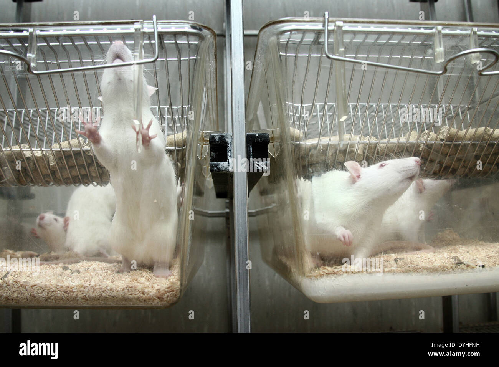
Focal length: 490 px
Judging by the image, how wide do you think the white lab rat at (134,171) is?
approximately 6.1 cm
